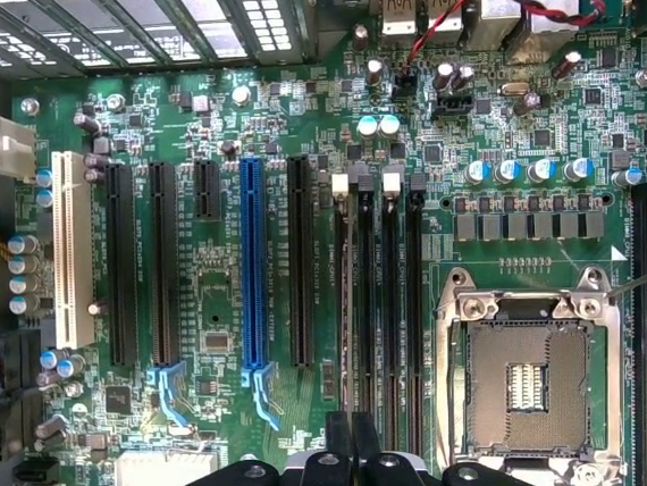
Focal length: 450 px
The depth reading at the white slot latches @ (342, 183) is 18.0 centimeters.
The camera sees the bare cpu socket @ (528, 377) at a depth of 19.0 centimeters.
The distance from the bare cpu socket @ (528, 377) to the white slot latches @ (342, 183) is 11.5 centimeters.
